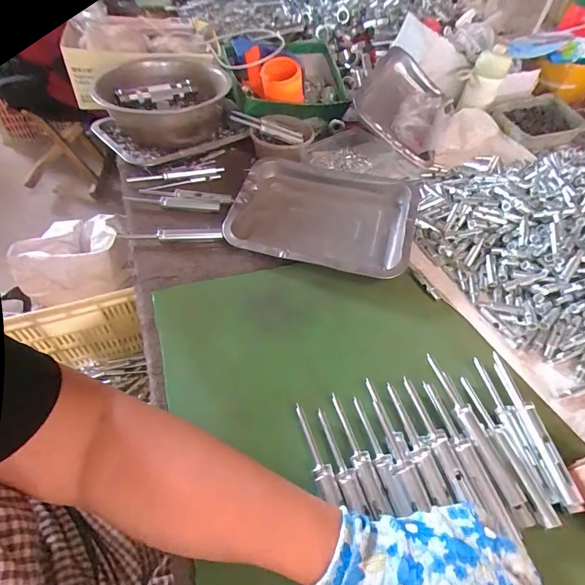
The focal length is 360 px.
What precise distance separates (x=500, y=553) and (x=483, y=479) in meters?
0.089

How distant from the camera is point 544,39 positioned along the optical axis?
0.838m

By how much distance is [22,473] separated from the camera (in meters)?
0.248

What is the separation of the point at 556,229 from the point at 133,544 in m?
0.653

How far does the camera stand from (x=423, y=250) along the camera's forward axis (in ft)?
1.735

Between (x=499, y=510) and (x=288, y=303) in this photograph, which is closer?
(x=499, y=510)

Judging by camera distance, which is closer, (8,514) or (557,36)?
(8,514)

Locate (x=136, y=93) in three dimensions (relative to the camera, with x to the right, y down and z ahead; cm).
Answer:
(-25.3, -32.2, 58.7)

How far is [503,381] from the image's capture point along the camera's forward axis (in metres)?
0.400

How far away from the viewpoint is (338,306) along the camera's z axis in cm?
45.9

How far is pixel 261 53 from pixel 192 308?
537mm

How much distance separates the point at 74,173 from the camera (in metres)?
1.398

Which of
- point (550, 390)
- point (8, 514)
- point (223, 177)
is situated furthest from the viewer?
point (223, 177)

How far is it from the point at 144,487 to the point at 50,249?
85.2cm

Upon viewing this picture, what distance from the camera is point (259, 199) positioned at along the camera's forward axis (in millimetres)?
545

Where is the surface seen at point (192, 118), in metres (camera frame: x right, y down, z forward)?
(-0.159, -0.276, 0.574)

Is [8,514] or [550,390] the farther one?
[550,390]

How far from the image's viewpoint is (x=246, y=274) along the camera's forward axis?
0.478 metres

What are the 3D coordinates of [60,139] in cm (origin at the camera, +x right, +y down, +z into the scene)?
(-85.2, -56.2, 132.9)

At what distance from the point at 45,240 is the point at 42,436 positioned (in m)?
0.807

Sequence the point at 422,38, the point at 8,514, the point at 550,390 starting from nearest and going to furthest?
the point at 8,514
the point at 550,390
the point at 422,38

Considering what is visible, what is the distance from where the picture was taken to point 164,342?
40.5 centimetres

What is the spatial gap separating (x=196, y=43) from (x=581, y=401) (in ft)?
2.834
